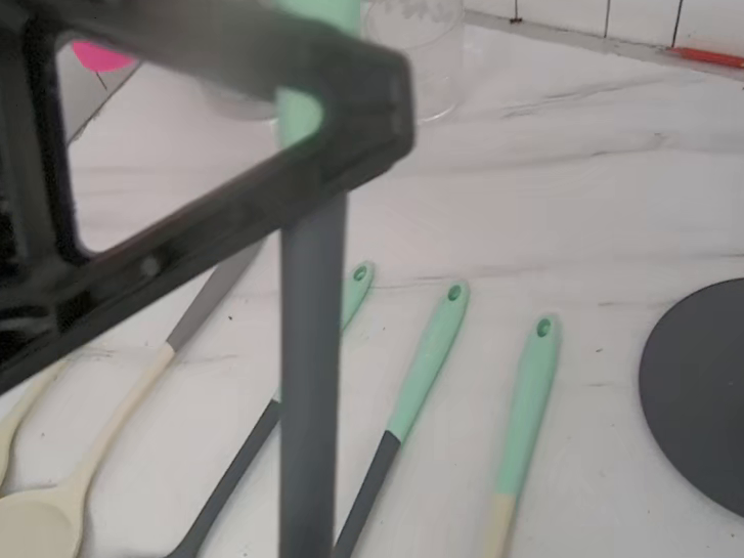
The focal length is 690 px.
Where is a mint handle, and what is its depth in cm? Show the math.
Position in the image: (445, 320)
Endpoints: (393, 435), (463, 283)
Span in pixels = √((463 − 393)² + (435 − 283)²) = 167 px
Real span ≈ 10.8 cm
Depth = focal length × real span / span in pixels = 690 × 10.8 / 167 = 44.6 cm
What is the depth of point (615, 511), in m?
0.365
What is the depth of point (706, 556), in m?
0.343
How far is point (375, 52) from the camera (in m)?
0.111
